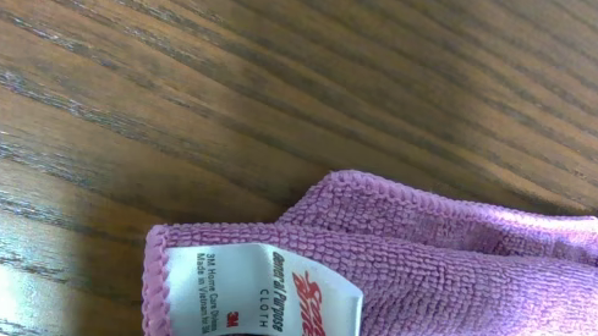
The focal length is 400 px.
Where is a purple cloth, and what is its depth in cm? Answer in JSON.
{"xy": [510, 324], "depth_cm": 10.0}
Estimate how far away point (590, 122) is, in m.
0.122
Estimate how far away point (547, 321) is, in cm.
10.5
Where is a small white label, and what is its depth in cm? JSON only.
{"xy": [252, 288], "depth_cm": 8.0}
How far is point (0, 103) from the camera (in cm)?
7.5
